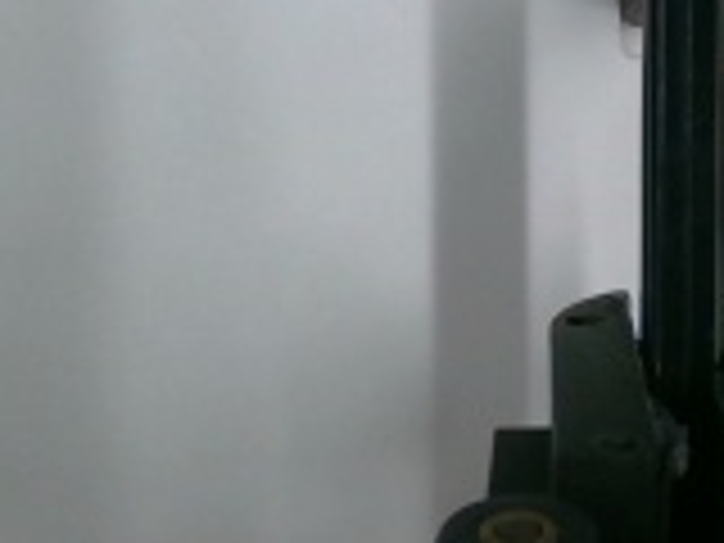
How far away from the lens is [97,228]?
16.6 cm

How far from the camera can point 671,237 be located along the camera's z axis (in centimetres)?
8.6

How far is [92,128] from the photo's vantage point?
16.6 centimetres

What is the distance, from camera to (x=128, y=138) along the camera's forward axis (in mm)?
168

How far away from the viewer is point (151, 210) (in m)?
0.170

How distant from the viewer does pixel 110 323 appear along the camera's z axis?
16.6cm

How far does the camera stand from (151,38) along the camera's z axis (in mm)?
171
